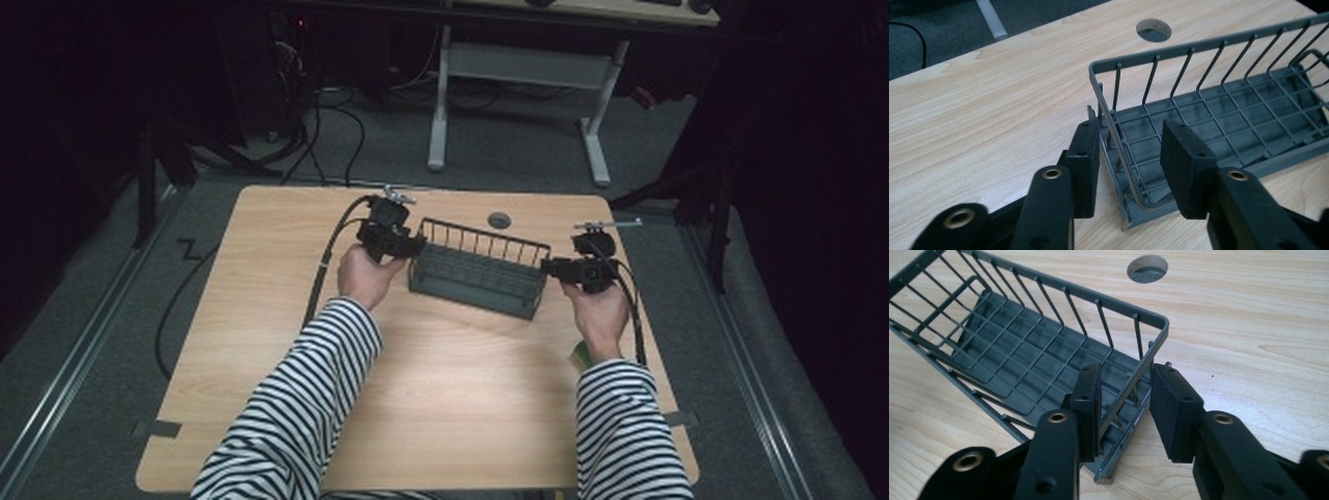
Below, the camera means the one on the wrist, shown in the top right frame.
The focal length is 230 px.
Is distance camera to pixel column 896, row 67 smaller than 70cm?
no
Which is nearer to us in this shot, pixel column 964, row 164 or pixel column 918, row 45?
pixel column 964, row 164
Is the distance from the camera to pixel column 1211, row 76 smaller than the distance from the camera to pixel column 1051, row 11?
yes
